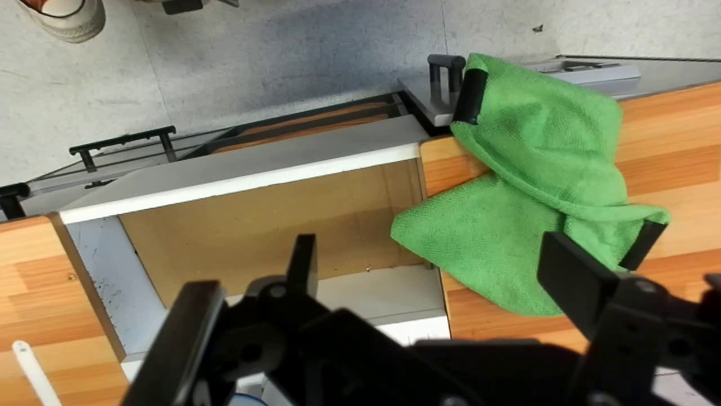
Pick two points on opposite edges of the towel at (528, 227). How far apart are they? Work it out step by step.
Physical size ~ 19.2 cm
Endpoints: (494, 302), (591, 90)
Apparent size = sqrt((591 - 494)**2 + (302 - 90)**2) = 233 px
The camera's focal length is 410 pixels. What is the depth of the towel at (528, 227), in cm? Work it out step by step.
Distance from the camera = focal length * physical size / apparent size = 410 * 19.2 / 233 = 33.8 cm
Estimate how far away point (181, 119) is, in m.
0.959
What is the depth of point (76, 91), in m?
0.949
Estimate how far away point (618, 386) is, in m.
0.074
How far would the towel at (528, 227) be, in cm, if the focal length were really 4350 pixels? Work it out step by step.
Distance from the camera = focal length * physical size / apparent size = 4350 * 19.2 / 233 = 358.5 cm
